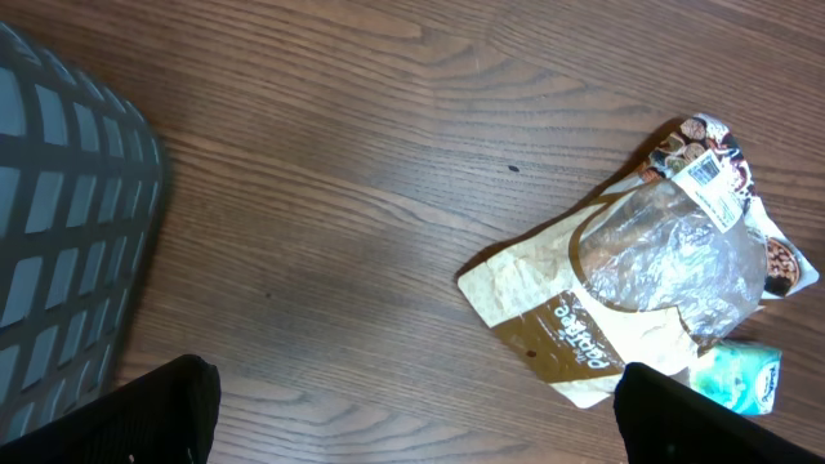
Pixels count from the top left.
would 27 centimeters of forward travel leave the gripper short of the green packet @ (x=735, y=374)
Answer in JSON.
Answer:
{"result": false}
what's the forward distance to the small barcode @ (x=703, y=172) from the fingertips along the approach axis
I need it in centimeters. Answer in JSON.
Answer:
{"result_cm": 20.6}
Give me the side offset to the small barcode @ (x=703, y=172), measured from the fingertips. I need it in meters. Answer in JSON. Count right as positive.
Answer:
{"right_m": 0.200}
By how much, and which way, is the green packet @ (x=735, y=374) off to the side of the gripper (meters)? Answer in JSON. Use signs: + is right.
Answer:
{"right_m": 0.243}
